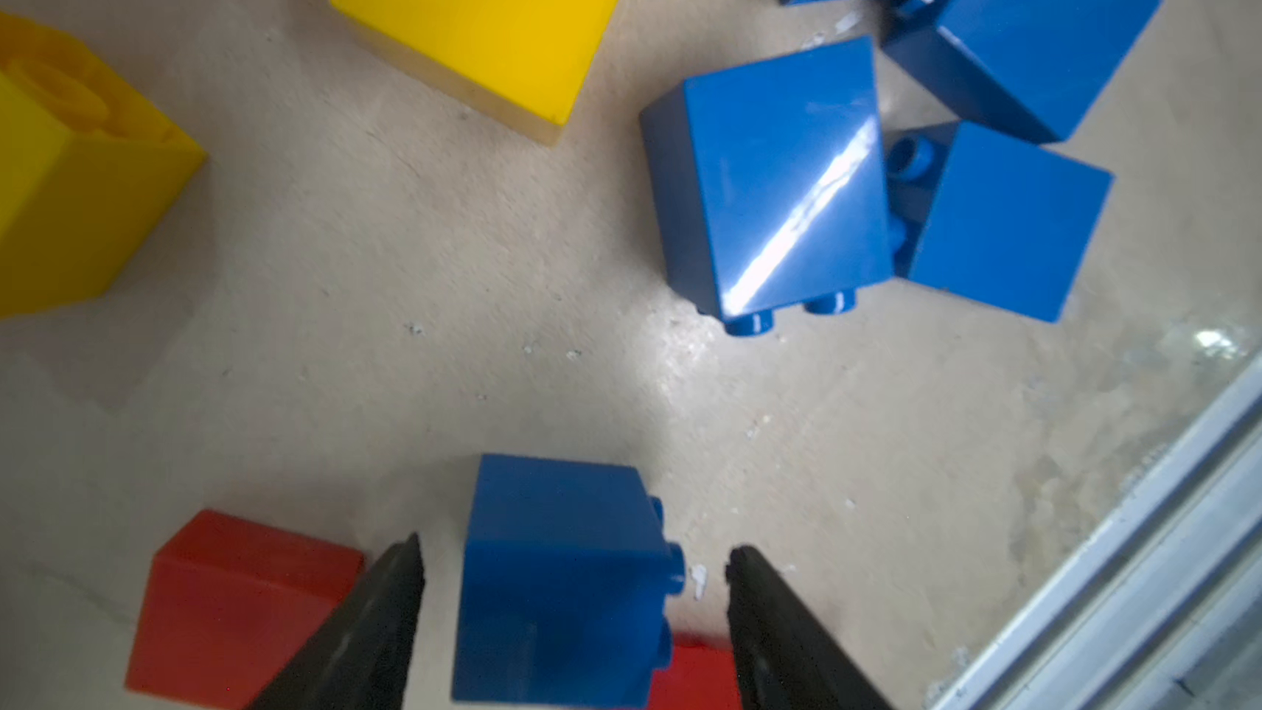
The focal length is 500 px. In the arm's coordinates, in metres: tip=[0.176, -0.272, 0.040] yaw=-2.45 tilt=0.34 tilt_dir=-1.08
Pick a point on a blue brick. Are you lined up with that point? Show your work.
Blue brick: pixel (559, 578)
Where the gripper would land: (582, 576)
Gap right in the image ≈ -0.005 m
Gap up in the image ≈ 0.004 m
Image right, in the arm's axes = (cos(yaw), sin(yaw)) = (cos(-2.45), sin(-2.45)) = (-0.770, -0.638)
Image up, in the arm's axes = (-sin(yaw), cos(yaw)) = (0.638, -0.770)
Move = gap right × image right + gap up × image up = -0.005 × (-0.770, -0.638) + 0.004 × (0.638, -0.770) = (0.006, 0.000) m
Goal = tip + move = (0.176, -0.272) + (0.006, 0.000) = (0.182, -0.272) m
Distance to move = √(0.006² + 0.000²) = 0.006 m
Lined up (within 0.02 m)? 0.006 < 0.02, so yes
